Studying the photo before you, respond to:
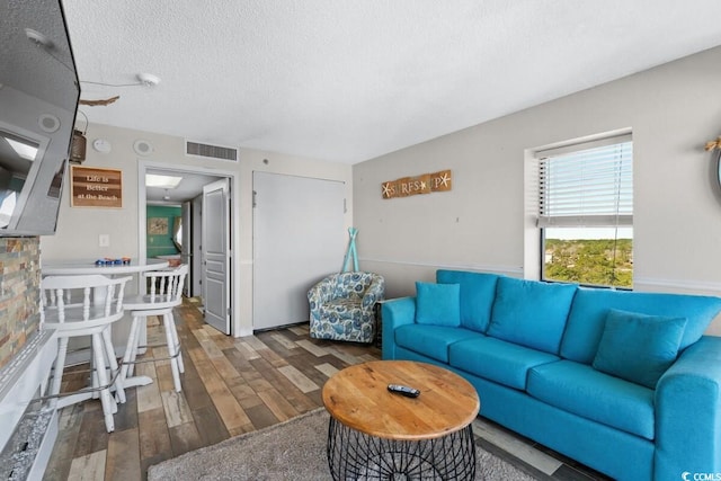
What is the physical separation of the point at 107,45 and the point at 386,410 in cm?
252

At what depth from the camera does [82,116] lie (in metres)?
3.11

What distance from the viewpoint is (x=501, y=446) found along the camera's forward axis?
77.5 inches

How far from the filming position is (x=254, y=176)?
13.9 ft

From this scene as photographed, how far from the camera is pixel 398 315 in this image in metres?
2.96

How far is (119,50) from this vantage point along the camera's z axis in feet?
6.52

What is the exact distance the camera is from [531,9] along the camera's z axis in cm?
166

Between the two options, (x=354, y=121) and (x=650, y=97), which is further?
(x=354, y=121)

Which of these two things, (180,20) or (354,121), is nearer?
(180,20)

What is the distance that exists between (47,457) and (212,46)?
2.43m

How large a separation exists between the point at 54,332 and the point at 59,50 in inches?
60.7

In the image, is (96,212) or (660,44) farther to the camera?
(96,212)

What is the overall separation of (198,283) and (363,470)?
6.16 m

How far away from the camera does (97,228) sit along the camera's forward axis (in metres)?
3.29

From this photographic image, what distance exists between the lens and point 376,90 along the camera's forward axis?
256 centimetres

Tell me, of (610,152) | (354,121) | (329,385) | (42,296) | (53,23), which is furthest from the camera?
(354,121)

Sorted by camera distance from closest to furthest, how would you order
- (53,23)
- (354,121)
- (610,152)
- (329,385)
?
(53,23), (329,385), (610,152), (354,121)

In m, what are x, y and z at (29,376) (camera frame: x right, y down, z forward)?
(-1.35, 0.56, 1.35)

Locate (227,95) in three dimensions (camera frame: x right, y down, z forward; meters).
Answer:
(-1.07, -1.16, 2.65)

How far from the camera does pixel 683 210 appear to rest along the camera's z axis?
2129 mm

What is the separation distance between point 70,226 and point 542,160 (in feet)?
14.7

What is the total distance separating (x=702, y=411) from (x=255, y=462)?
82.9 inches

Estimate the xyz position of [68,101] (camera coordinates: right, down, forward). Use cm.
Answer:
(-125, -59, 142)
